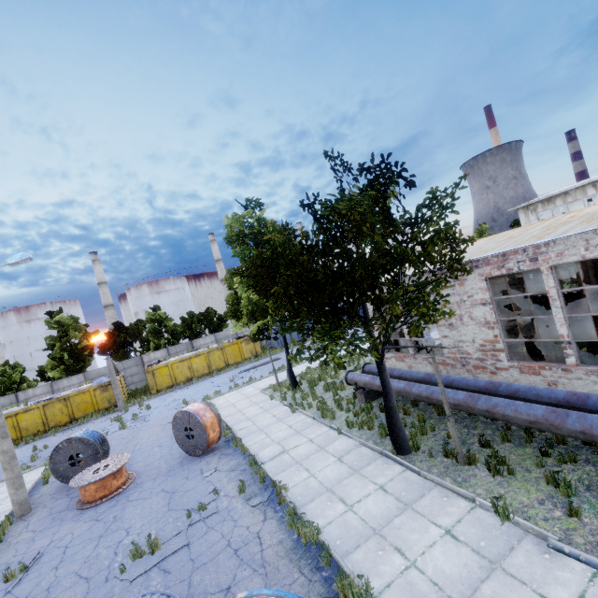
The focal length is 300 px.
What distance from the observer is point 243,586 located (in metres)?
6.09

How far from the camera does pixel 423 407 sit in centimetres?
1147

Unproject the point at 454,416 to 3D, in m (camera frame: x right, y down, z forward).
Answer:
(5.35, 4.03, 10.27)

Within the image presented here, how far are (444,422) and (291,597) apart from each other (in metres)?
8.25

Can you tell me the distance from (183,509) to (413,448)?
7285 millimetres

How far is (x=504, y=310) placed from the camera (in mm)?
21969

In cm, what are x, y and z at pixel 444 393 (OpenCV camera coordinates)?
(377, 246, 776)

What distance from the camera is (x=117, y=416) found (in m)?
22.6

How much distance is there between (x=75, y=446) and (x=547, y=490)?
17.0 metres

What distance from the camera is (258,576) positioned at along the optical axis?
6234 millimetres

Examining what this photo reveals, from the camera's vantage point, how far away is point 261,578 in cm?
615

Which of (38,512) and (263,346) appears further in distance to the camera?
(263,346)

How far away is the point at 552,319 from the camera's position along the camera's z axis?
58.0 feet

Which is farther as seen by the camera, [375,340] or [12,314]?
[12,314]

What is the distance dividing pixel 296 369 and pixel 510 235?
16223 millimetres

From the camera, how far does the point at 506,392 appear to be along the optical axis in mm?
8594

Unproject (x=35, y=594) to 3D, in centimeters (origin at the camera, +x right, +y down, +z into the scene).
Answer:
(-655, 736, 744)

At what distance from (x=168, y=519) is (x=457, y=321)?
39.9 feet

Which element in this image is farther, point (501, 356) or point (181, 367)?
point (181, 367)

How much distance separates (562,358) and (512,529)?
649 cm

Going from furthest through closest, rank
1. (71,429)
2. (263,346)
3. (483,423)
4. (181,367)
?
(263,346) → (181,367) → (71,429) → (483,423)

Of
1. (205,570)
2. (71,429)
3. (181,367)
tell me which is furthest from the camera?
(181,367)

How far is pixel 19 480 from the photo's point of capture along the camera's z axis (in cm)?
1181
